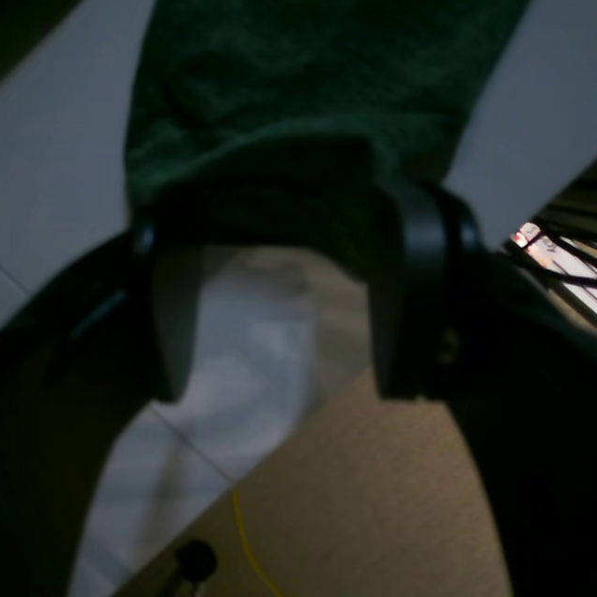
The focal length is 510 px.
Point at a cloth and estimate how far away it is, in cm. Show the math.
Location: (332, 30)
Opposite edges: (151, 21), (473, 103)
Size in the image = √((473 − 151)² + (103 − 21)²) = 332 px
True size ≈ 10.1 cm
Distance from the camera = focal length × true size / size in the image = 510 × 10.1 / 332 = 15.5 cm
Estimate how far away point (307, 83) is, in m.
0.153
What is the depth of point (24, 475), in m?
0.065
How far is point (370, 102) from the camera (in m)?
0.151
